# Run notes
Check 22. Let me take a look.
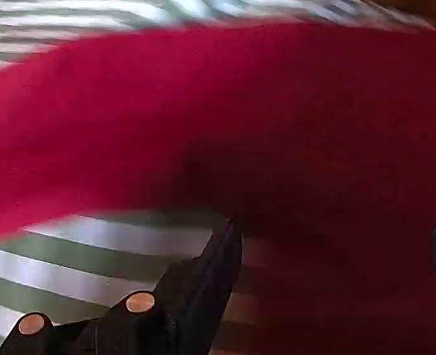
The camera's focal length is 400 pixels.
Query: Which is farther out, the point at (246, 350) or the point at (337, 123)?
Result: Looks like the point at (337, 123).
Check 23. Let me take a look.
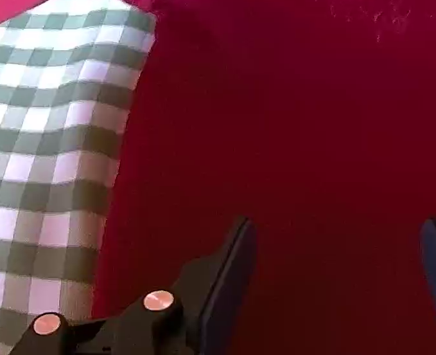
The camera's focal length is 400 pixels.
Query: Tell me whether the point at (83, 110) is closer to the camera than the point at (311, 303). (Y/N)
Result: N
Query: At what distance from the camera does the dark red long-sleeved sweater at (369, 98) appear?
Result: It's about 18.5 centimetres away.
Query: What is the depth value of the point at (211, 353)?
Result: Depth: 7.8 centimetres.
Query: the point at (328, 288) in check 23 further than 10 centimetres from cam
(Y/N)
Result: Y
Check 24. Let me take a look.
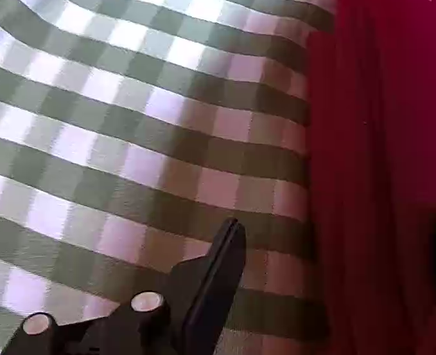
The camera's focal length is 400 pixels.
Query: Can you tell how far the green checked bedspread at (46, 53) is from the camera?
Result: Roughly 15.7 centimetres from the viewpoint.
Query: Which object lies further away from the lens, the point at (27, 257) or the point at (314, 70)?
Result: I'd go with the point at (314, 70).
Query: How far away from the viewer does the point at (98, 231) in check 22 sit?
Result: The camera is 19.8 centimetres from the point at (98, 231) in check 22.
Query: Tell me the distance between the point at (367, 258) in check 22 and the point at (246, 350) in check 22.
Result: About 6.8 centimetres apart.
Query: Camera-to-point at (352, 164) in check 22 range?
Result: Maybe 19.3 centimetres.
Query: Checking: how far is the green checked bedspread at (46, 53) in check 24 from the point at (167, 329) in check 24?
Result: Close to 13.0 centimetres.
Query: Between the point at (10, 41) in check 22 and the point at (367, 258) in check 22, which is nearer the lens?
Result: Closer: the point at (367, 258) in check 22
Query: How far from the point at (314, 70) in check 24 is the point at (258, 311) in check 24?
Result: ~10.5 centimetres
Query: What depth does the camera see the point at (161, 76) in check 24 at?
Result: 16.1 centimetres from the camera.
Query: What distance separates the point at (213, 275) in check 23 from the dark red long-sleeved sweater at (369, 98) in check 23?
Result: ~13.5 centimetres
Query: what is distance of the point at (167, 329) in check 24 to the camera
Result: Close to 8.0 centimetres.
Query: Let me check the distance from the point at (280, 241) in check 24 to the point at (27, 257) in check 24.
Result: roughly 8.8 centimetres
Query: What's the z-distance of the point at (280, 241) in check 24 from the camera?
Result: Its depth is about 13.5 centimetres.
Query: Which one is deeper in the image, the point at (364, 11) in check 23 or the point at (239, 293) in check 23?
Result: The point at (364, 11) in check 23 is the more distant one.
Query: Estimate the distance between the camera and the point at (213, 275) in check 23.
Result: I'd estimate 9.3 centimetres.
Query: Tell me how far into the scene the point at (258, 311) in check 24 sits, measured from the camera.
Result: 12.4 centimetres or so.
